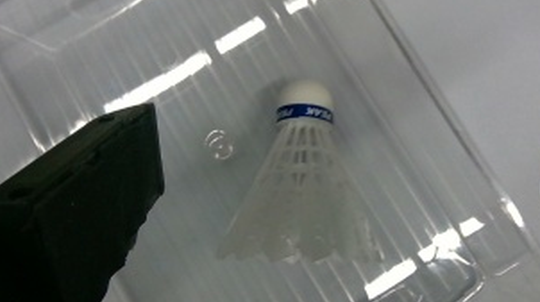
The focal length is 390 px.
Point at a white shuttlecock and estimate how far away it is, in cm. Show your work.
Pixel: (299, 220)
Endpoints: (300, 83), (300, 258)
Apparent size = 258 - 83 = 175 px
True size ≈ 8.4 cm
Depth = focal length × true size / apparent size = 390 × 8.4 / 175 = 18.7 cm
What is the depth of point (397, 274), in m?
0.187
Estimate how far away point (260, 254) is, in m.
0.186
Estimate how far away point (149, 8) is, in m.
0.198
